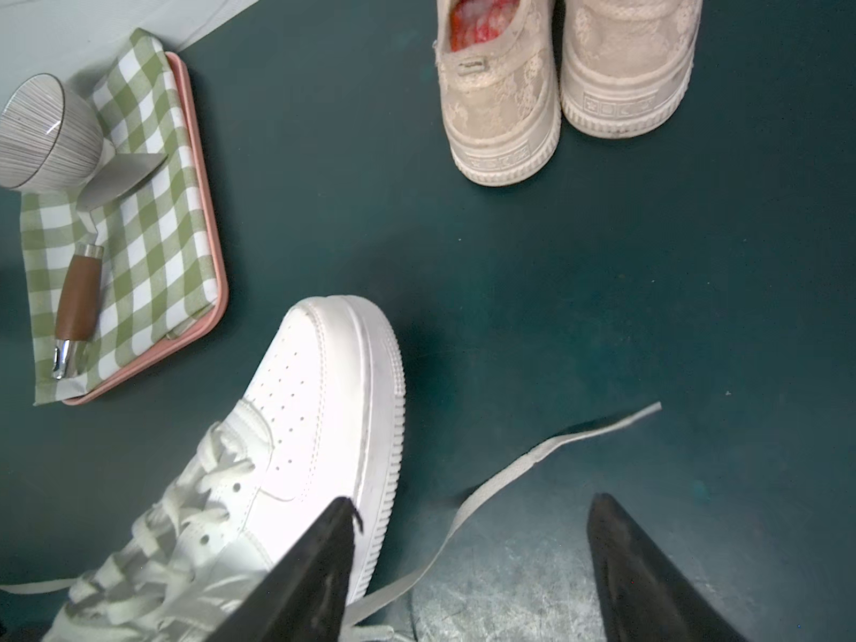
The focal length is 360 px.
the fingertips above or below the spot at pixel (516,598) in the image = above
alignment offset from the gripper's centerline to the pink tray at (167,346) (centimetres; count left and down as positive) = (26, 8)
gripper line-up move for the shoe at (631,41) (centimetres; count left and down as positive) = (-9, -12)
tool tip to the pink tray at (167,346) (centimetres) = 35
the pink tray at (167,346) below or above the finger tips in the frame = above
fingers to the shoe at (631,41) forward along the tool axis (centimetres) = 17
